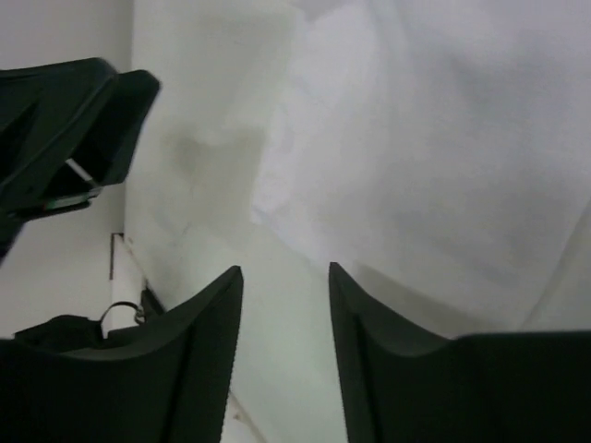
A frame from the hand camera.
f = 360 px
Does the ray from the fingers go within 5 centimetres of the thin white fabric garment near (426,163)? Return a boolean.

false

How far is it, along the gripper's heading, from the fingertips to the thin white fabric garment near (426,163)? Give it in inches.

2.0 inches

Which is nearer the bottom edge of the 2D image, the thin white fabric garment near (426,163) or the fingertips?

the fingertips

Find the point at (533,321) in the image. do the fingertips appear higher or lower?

higher

